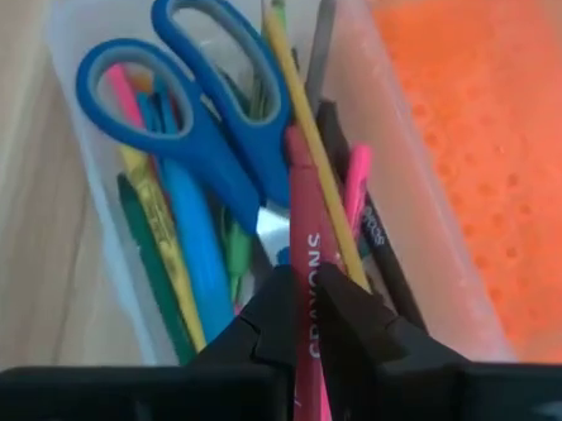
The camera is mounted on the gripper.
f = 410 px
### How far off is the pink pen near (355, 182) from whoever took this picture, in mm? A rough figure will do.
179 millimetres

### how far apart the yellow pencil near (306, 120) and the red pen near (308, 254)
(in mm) A rough figure will do.
86 millimetres

### Where along the depth axis is the yellow pencil near (306, 120), counting from the camera, in mm? A rough figure will do.
172 millimetres

### From where the camera is, is the red pen near (308, 254) the more distant one compared to the point at (390, 185)? (Y/N)
N

### distance the point at (72, 311) and the open supply box near (109, 245)
(in mm) A rough figure will do.
30 millimetres

### Say the depth of the open supply box near (109, 245). (in mm) A rough figure will do.
169 millimetres

### Estimate the real-world distance between the point at (206, 127) and the pink pen near (355, 182). (in mm) A rough figure will do.
67 millimetres

